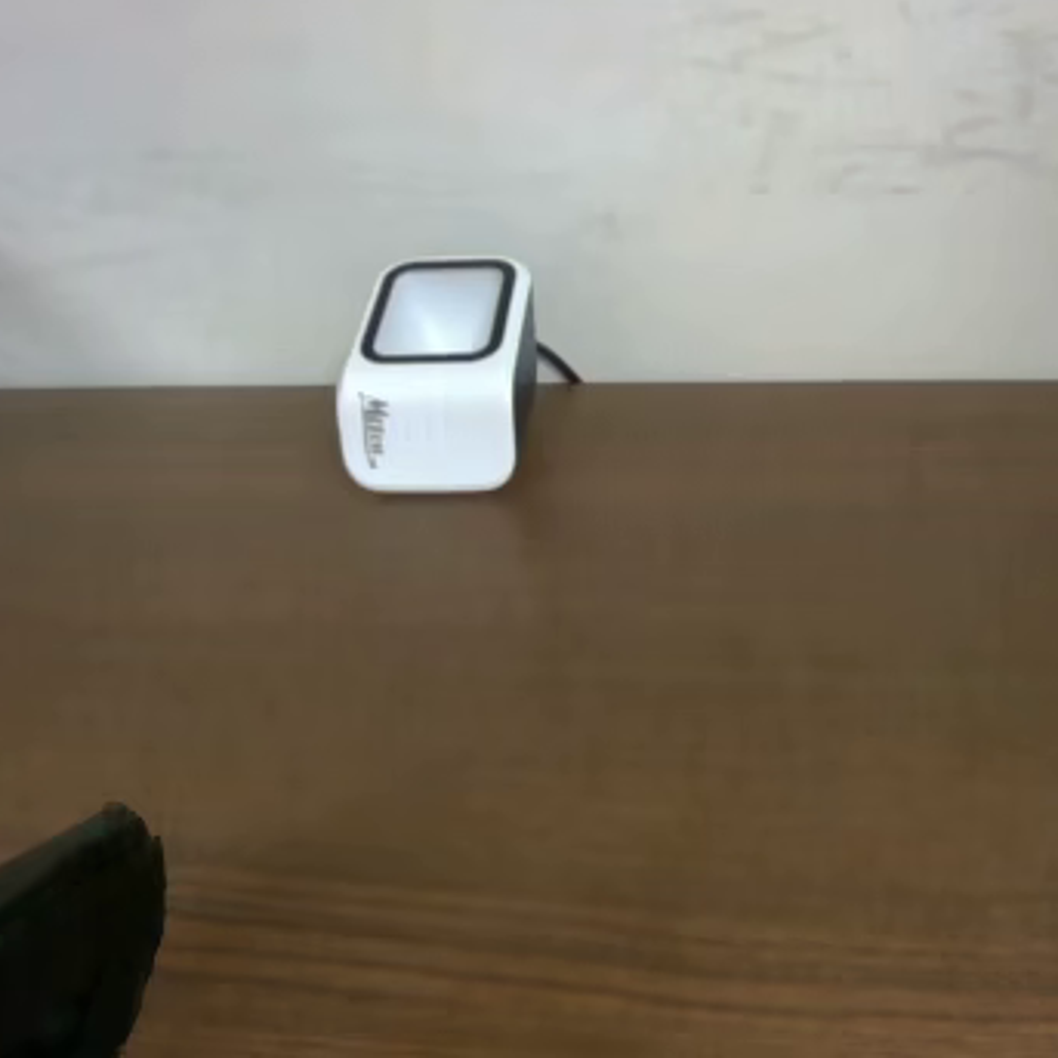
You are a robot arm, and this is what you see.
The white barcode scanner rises 0.088m from the table.
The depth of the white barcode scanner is 0.492m.
